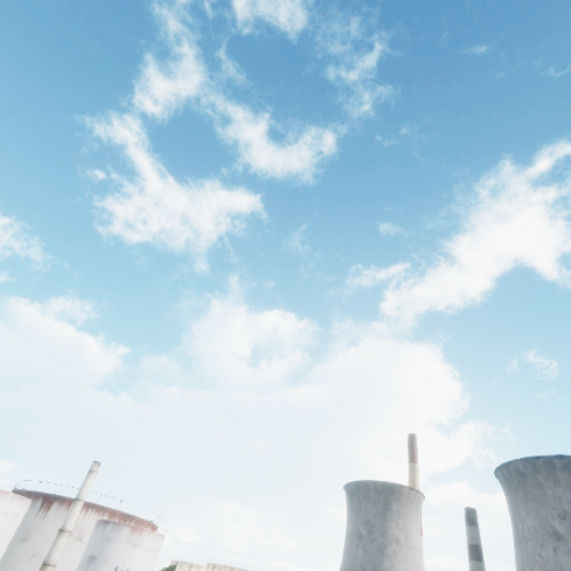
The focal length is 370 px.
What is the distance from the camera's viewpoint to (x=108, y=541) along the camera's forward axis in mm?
62210

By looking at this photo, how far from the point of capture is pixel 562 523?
6699 centimetres

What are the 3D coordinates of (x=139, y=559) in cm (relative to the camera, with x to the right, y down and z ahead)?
(-2568, 4909, 6204)

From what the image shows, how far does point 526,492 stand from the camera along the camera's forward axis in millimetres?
74551

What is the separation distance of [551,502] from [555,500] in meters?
0.83

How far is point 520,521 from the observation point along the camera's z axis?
2894 inches

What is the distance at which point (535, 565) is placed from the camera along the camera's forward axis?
6613cm

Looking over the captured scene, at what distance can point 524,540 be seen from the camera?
2781 inches

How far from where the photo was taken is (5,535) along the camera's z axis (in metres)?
55.7

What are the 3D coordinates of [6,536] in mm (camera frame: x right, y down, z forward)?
(-43879, 40141, 56031)

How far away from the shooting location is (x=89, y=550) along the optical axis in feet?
204

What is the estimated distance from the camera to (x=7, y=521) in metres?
56.2

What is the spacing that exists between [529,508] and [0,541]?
96.5 meters

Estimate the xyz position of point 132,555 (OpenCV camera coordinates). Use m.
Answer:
(-26.72, 47.90, 61.67)
